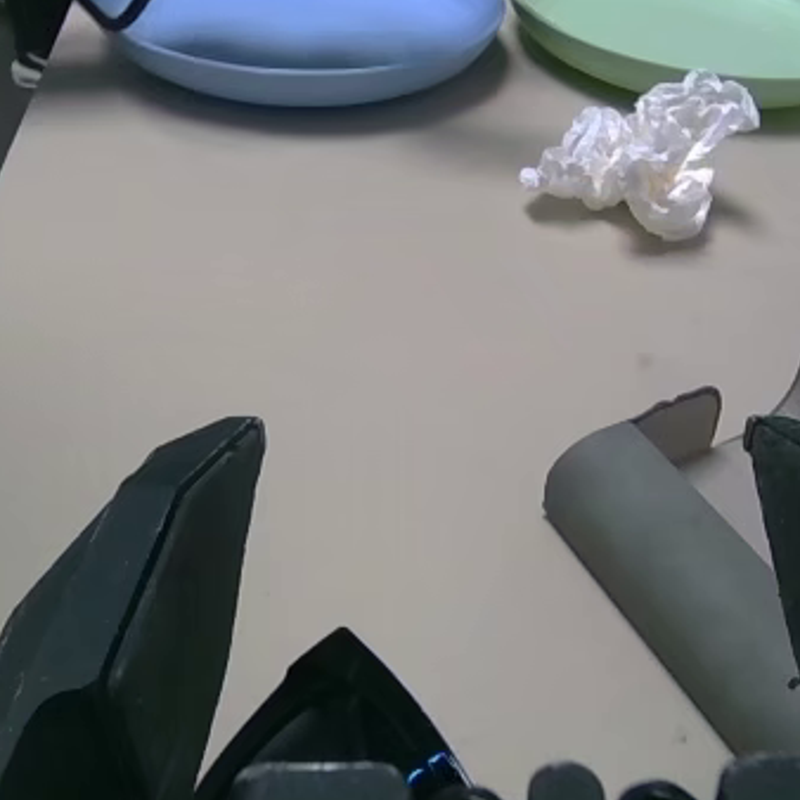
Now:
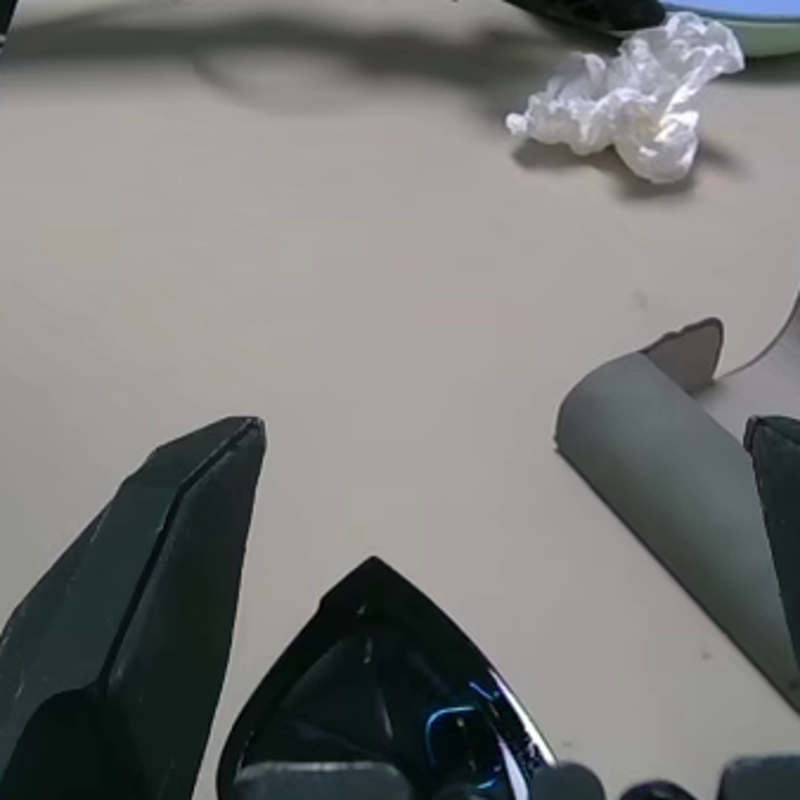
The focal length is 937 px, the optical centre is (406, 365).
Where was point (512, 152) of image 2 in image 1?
[524, 206]
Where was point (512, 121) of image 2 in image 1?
[525, 176]
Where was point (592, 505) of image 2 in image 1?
[577, 575]
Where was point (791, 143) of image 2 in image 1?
out of view
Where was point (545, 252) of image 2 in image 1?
[549, 310]
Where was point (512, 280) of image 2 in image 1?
[513, 338]
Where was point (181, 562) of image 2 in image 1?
on the gripper
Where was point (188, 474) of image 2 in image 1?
on the gripper
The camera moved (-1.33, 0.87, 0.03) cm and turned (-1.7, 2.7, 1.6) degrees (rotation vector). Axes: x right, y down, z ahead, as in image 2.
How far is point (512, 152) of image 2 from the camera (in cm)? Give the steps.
In image 1: (524, 206)
Lens distortion: small
Without the rotation = (524, 206) rotated by (1.7, -2.7, -1.6) degrees = (475, 175)
Parallax in x = 475 - 512 = -37 px
Pixels from centre = 475 - 406 = 69 px
Depth = (focal length × move right - pixels from centre × move ahead) / parallax = (937 × (-1.33) - 69 × 0.03) / (-37) = (-1246.21 - 2.07) / (-37) = -1248.28 / (-37) = 33.7 cm
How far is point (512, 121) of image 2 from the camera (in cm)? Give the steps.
In image 1: (525, 176)
Lens distortion: small
Without the rotation = (525, 176) rotated by (1.7, -2.7, -1.6) degrees = (475, 145)
Parallax in x = 475 - 512 = -37 px
Pixels from centre = 475 - 406 = 69 px
Depth = (focal length × move right - pixels from centre × move ahead) / parallax = (937 × (-1.33) - 69 × 0.03) / (-37) = (-1246.21 - 2.07) / (-37) = -1248.28 / (-37) = 33.7 cm
